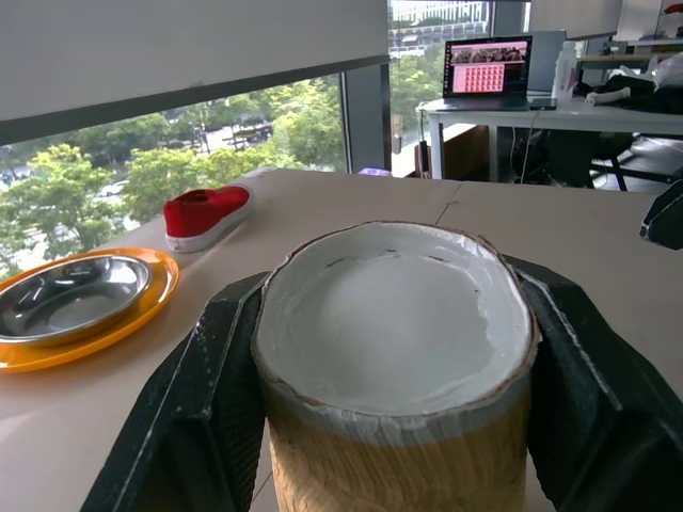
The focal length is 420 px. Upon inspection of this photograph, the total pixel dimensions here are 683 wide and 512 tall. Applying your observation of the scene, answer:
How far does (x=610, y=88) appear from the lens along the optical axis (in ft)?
3.837

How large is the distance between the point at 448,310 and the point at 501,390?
19 mm

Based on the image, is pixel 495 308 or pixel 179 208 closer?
pixel 495 308

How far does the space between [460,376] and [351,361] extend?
0.059ft

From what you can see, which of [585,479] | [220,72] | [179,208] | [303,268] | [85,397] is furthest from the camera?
[220,72]

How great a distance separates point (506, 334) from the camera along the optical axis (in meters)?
0.069

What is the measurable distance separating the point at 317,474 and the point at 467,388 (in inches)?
1.10

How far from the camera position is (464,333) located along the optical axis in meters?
0.073

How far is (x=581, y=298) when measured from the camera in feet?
0.231

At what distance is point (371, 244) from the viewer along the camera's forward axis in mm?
92

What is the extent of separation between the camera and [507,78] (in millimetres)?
1418

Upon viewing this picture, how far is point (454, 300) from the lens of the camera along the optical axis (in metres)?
0.079

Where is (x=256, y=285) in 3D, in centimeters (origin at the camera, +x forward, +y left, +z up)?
(8.6, 1.7, -0.5)

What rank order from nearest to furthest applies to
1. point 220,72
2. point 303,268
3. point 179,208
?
point 303,268, point 179,208, point 220,72

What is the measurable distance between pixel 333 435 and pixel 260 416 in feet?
0.058

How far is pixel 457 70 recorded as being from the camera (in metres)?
1.458

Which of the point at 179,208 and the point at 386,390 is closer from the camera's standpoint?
the point at 386,390

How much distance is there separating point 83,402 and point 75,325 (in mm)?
98

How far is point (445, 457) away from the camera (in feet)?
0.198

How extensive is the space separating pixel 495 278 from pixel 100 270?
472mm

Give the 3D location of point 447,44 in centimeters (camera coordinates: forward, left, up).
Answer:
(143.0, -35.6, 72.7)

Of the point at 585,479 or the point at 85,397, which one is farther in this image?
the point at 85,397

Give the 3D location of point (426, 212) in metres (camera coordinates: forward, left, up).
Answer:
(0.571, -0.112, 0.061)
